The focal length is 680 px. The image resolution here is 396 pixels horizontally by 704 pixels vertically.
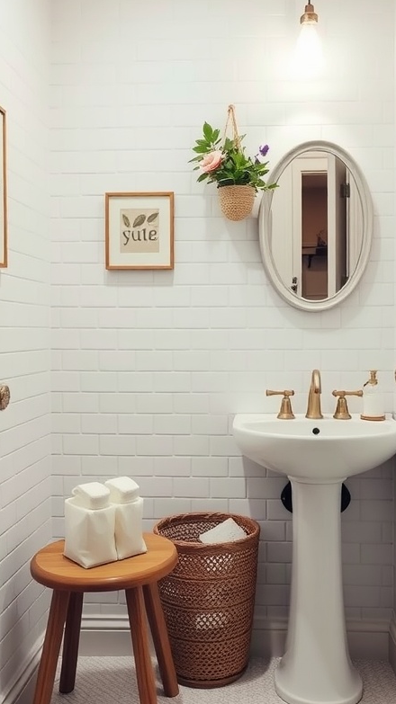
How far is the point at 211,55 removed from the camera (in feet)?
8.34

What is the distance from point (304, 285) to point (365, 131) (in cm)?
61

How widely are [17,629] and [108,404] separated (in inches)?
33.6

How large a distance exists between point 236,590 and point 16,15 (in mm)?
1993

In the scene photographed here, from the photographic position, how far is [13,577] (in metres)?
2.08

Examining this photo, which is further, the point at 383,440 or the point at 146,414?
the point at 146,414

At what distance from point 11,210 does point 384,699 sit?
1983mm

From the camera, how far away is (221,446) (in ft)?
8.41

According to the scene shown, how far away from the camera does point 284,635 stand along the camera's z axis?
99.1 inches

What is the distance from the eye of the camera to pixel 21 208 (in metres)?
2.23

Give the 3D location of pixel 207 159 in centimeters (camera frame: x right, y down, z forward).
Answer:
(3, -67, 239)

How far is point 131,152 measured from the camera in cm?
256

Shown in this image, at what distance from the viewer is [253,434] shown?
2135 millimetres

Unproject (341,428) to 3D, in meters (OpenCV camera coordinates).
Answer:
(0.50, 0.27, 2.37)

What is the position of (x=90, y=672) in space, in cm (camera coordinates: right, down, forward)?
(-38, 114, 239)

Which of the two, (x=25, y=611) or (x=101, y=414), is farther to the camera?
(x=101, y=414)

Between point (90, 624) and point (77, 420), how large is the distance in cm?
77

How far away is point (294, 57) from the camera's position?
2527 millimetres

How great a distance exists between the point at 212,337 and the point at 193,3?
1.24 metres

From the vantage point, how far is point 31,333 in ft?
7.59

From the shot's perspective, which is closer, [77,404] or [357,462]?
[357,462]
